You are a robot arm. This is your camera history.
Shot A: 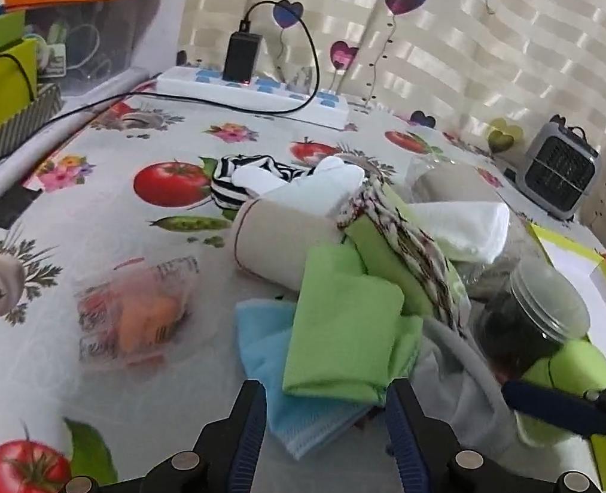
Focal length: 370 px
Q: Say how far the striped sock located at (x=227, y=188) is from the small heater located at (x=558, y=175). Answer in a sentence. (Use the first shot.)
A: The straight-line distance between the striped sock located at (x=227, y=188) and the small heater located at (x=558, y=175) is 49.3cm.
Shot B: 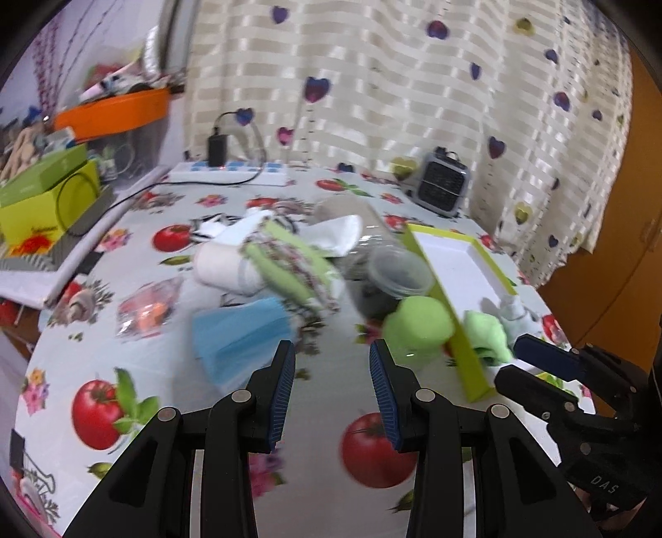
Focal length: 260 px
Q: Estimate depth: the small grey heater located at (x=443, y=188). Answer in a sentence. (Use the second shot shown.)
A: The depth of the small grey heater located at (x=443, y=188) is 50.5cm.
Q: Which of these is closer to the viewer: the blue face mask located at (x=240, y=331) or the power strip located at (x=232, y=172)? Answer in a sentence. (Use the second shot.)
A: Of the blue face mask located at (x=240, y=331) and the power strip located at (x=232, y=172), the one in front from the camera's view is the blue face mask.
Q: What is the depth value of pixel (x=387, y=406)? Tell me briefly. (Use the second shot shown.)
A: Looking through the camera, pixel (x=387, y=406) is about 8.1cm away.
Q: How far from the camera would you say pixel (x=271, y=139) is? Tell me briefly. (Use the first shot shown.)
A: In camera coordinates, pixel (x=271, y=139) has a depth of 39.2cm.
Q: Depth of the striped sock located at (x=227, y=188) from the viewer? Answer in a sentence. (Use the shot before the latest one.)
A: In camera coordinates, the striped sock located at (x=227, y=188) has a depth of 27.0cm.
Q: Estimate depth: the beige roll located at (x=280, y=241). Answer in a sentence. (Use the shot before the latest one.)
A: The image puts the beige roll located at (x=280, y=241) at a depth of 20.5cm.
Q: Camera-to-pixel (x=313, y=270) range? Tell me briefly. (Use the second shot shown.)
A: The depth at pixel (x=313, y=270) is 23.6cm.
